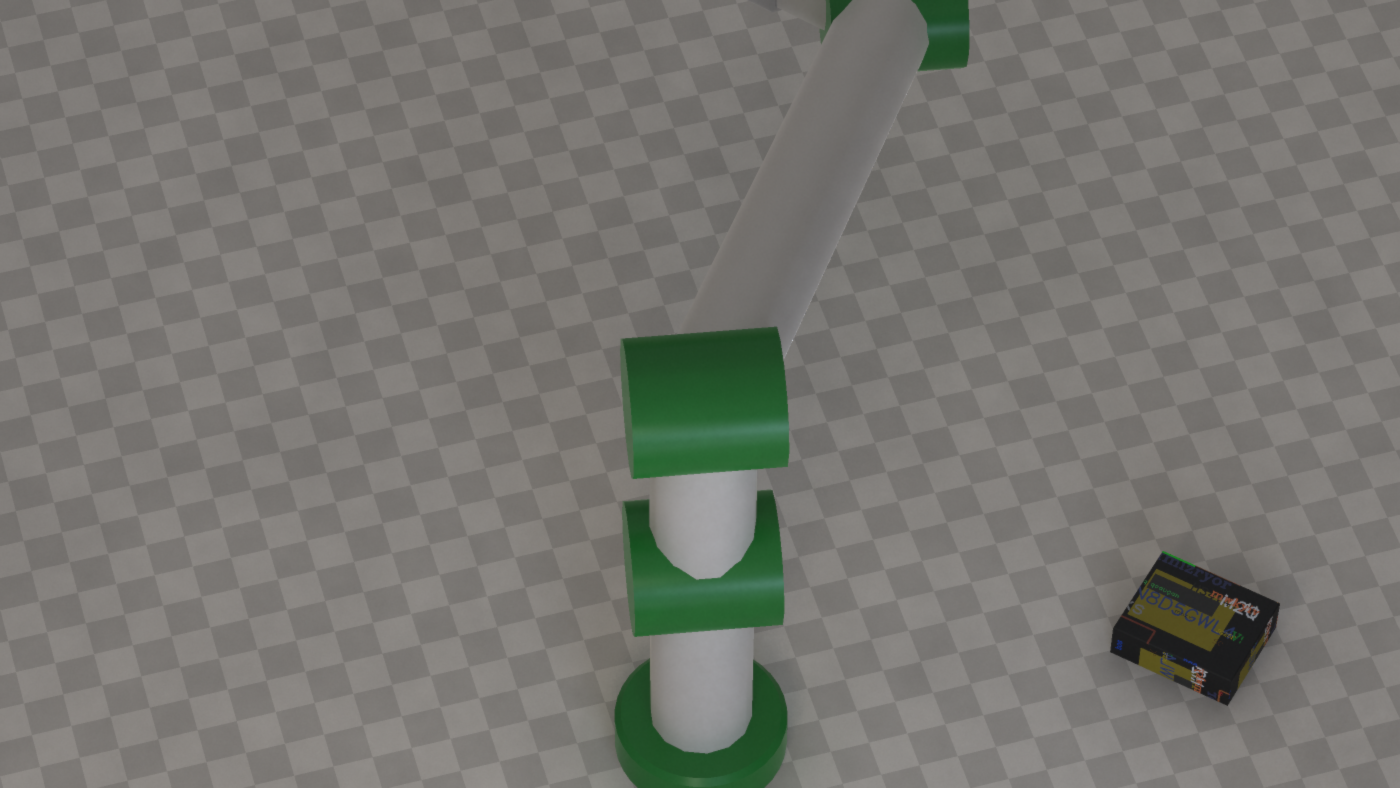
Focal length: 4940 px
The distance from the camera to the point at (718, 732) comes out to 3.10 m.
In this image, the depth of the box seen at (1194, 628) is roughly 3.19 m.
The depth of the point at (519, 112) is 3.50 m.
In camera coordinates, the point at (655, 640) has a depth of 3.05 m.
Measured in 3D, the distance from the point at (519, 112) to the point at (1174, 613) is 0.63 m.
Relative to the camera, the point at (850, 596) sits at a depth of 3.23 m.
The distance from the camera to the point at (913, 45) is 3.20 m.
